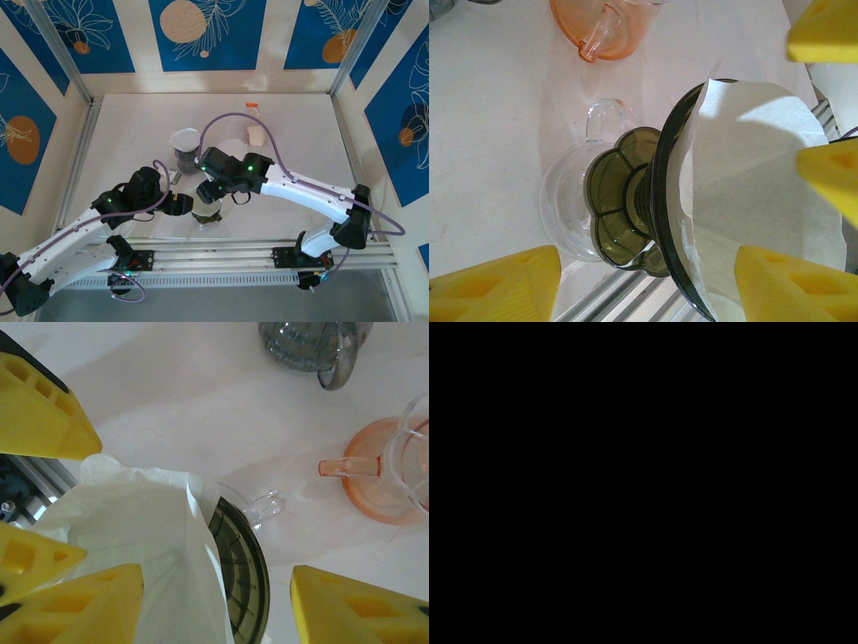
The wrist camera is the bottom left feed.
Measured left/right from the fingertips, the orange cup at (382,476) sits 13 cm to the right.
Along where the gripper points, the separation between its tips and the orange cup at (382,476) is 11 cm.
